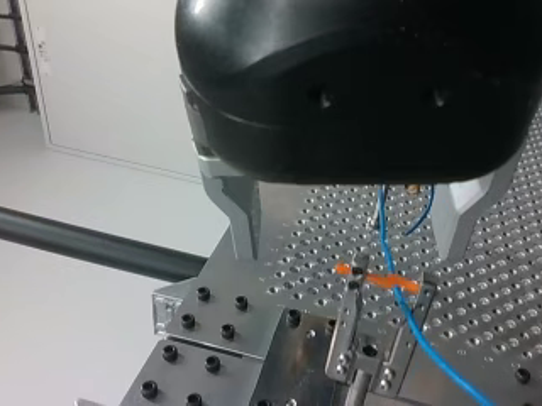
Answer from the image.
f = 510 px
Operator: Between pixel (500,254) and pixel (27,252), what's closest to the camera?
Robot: pixel (500,254)
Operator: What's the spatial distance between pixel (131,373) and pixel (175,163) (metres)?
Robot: 0.76 m
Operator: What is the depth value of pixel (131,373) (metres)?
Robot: 1.22 m
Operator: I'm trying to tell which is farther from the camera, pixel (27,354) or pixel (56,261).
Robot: pixel (56,261)
